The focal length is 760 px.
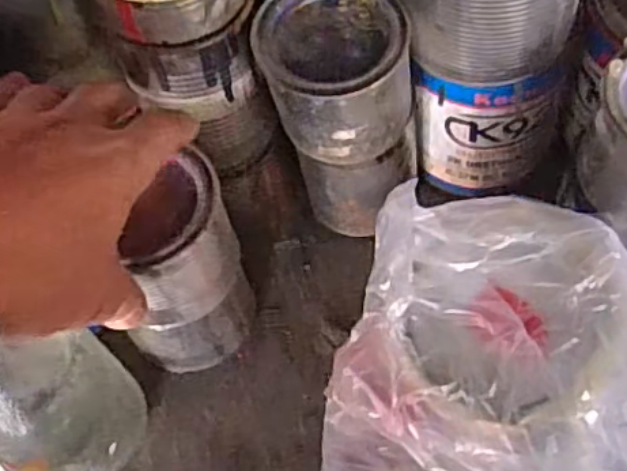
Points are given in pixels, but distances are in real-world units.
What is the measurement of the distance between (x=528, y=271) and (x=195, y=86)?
0.19m

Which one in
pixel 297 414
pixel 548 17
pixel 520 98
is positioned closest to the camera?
pixel 548 17

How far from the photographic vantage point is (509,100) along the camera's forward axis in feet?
1.33

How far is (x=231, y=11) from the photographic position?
1.213 feet

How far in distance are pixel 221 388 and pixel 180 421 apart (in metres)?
0.03

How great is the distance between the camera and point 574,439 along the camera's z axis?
11.51 inches

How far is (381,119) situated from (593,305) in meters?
0.14

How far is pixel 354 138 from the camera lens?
38.6 cm

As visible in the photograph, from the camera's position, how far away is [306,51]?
37.5cm

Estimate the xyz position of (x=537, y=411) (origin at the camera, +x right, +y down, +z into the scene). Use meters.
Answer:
(0.088, 0.069, 0.295)

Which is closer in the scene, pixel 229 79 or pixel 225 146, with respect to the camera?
pixel 229 79

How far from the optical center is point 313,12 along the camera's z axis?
0.38 m

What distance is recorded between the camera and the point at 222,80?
39.2cm

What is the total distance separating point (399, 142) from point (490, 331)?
15.4 cm

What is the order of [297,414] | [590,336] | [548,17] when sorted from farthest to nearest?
1. [297,414]
2. [548,17]
3. [590,336]

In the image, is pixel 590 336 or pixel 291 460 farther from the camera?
pixel 291 460

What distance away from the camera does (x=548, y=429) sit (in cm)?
29.3

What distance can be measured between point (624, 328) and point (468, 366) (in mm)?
66

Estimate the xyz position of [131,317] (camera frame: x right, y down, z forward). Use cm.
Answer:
(-7.6, 3.4, 34.2)

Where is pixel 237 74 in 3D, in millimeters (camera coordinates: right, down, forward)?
(-38, -83, 395)

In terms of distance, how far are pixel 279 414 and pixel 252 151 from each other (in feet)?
0.51

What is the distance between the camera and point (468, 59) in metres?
0.37
